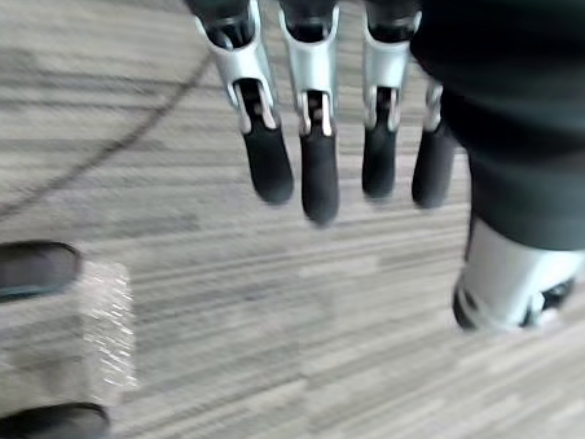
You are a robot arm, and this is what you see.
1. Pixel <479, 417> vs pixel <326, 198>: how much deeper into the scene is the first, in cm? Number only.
64.5
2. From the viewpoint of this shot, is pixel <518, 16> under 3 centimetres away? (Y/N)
N
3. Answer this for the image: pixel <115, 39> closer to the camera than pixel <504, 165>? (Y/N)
N
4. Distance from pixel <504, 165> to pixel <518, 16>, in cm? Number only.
3.8
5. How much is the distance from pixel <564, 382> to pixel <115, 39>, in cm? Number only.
122.4
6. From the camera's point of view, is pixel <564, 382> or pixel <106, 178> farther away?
pixel <564, 382>
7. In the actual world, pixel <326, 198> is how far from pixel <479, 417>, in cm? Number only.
87.3
